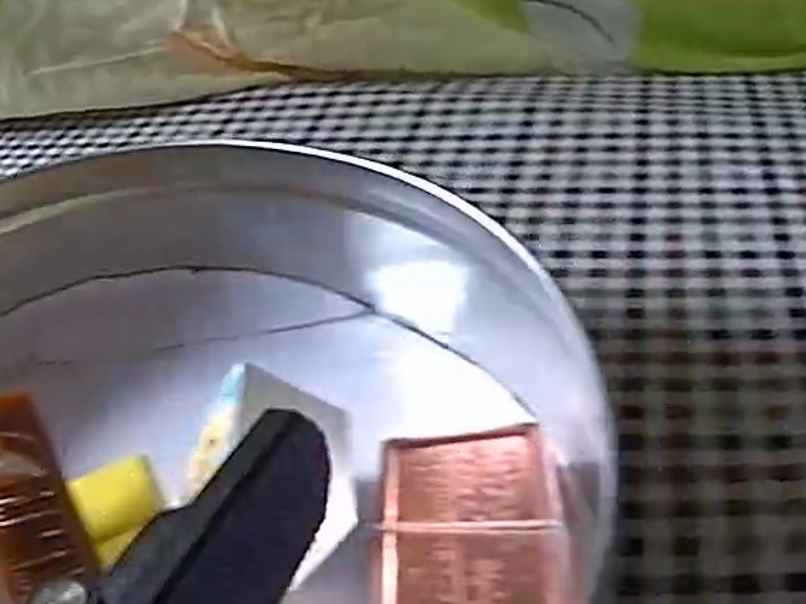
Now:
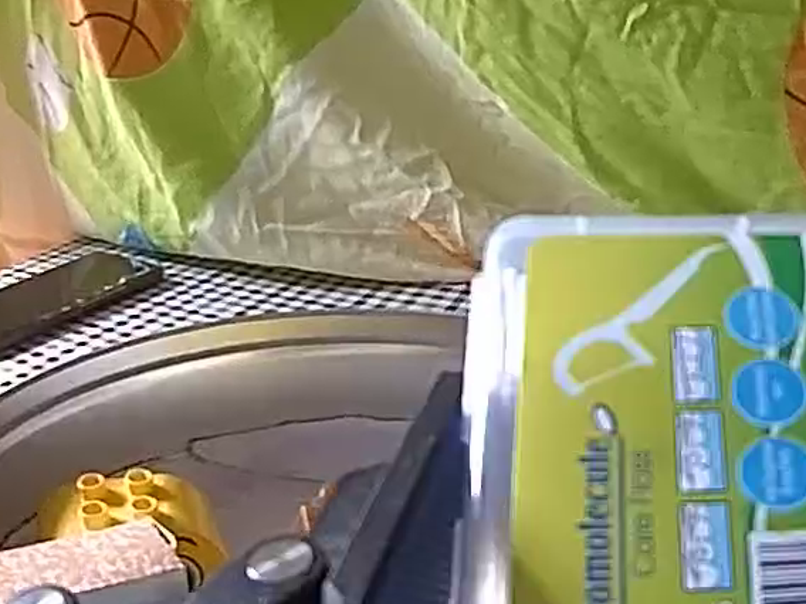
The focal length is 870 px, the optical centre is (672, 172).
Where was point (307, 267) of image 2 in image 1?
[81, 107]
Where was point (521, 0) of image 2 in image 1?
out of view
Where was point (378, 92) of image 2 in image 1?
out of view
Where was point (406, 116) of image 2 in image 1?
out of view
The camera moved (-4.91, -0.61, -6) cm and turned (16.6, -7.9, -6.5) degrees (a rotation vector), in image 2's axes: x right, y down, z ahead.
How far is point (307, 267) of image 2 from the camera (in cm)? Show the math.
Same point in image 1: (81, 107)
Lens distortion: too large to triangulate
Estimated depth: about 51.7 cm
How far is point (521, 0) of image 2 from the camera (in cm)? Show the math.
Same point in image 1: out of view, so can't triangulate
Estimated depth: about 47.6 cm
